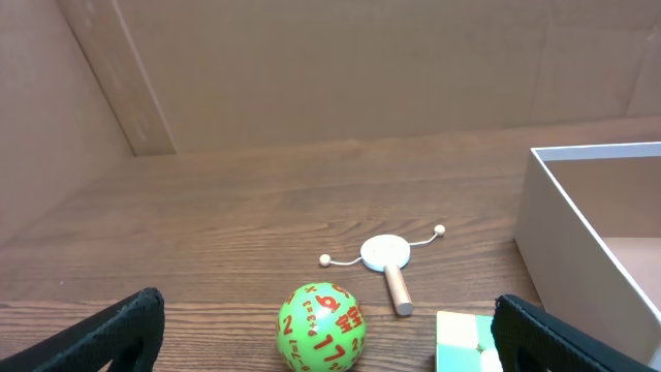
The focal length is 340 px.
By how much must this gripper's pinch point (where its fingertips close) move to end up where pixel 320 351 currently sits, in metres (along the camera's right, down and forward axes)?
(-0.006, 0.072, 0.119)

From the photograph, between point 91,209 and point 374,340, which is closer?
point 374,340

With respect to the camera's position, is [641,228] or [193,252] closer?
[641,228]

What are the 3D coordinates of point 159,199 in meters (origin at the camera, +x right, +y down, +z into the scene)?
(-0.269, 0.020, 0.523)

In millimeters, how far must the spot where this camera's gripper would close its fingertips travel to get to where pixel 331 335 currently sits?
136

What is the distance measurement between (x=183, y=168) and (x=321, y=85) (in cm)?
29.4

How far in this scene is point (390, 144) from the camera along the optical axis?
579 millimetres

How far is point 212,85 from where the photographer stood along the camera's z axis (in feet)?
1.92

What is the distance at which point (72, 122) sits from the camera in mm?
570

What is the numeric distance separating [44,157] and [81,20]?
23.5cm

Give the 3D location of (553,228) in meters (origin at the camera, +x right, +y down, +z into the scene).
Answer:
(0.169, 0.032, 0.254)

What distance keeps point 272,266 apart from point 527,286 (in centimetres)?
24.6

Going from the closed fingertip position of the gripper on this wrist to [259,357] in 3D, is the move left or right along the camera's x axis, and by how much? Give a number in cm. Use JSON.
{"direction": "left", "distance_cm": 5.7}

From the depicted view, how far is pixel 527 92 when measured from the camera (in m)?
0.54

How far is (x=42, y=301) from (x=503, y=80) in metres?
0.68

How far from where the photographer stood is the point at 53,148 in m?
0.54

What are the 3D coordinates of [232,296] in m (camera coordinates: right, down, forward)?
(-0.097, 0.108, 0.330)

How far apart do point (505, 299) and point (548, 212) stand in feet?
0.69

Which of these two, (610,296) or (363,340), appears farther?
(363,340)

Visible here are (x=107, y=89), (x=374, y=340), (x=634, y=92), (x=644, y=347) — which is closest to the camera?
(x=644, y=347)

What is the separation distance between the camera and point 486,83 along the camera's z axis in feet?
1.77

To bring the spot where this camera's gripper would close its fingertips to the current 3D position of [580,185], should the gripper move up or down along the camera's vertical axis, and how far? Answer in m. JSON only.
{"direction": "up", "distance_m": 0.035}

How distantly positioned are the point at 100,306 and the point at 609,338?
0.43m

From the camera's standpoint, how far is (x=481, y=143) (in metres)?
0.54

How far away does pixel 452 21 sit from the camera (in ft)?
1.63

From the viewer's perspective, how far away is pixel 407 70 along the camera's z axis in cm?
54.1

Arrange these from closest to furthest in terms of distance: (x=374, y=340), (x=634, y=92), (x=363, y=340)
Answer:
(x=363, y=340) < (x=374, y=340) < (x=634, y=92)
